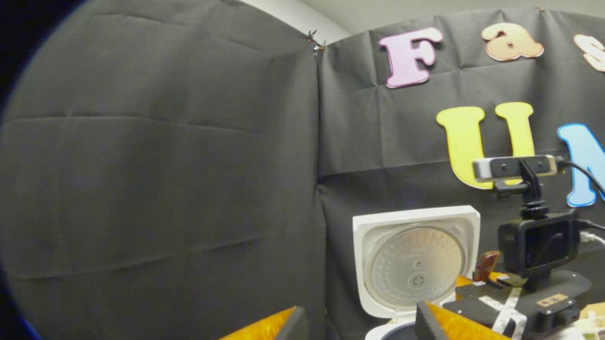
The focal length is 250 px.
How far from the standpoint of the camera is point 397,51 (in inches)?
38.53

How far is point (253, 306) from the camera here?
72.4 cm

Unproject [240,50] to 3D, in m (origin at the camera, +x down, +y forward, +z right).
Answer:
(-0.567, 0.911, -0.288)

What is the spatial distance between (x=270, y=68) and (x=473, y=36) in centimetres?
89.6

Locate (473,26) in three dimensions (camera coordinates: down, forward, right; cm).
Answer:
(-77.5, 73.5, 68.7)

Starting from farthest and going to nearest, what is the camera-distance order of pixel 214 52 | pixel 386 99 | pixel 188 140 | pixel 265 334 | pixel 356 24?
pixel 356 24, pixel 386 99, pixel 214 52, pixel 188 140, pixel 265 334

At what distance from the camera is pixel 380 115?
0.979 m

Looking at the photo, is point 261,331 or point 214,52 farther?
point 214,52

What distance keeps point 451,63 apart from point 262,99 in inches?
31.08

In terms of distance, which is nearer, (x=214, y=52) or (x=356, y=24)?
(x=214, y=52)

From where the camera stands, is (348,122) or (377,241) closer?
(377,241)

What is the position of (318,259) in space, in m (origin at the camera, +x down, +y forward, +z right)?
(0.427, 0.986, 0.054)

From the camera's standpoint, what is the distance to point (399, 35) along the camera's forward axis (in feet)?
3.240

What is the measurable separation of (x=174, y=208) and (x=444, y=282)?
0.735 metres

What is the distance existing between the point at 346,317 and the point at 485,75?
1.322 metres

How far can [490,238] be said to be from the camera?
62.9cm

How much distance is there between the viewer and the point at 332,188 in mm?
1060

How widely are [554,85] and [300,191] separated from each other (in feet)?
3.729

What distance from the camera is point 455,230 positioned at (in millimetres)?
395

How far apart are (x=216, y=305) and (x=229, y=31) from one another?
1154 mm

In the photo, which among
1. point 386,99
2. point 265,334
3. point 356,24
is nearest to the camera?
point 265,334

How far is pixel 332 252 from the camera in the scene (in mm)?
1009

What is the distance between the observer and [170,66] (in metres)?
0.684
